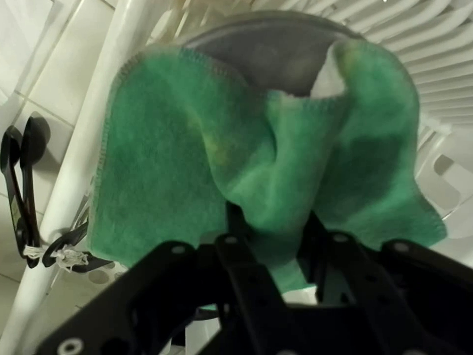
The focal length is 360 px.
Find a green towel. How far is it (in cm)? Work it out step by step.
Pixel: (212, 141)
Edges: (96, 174), (413, 162)
Size in the image = sqrt((413 - 96)^2 + (174 - 162)^2) = 317 px
True size ≈ 13.4 cm
Distance from the camera = focal length * true size / size in the image = 360 * 13.4 / 317 = 15.2 cm
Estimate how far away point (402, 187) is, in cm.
15.5
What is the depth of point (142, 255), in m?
0.175
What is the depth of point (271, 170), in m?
0.139
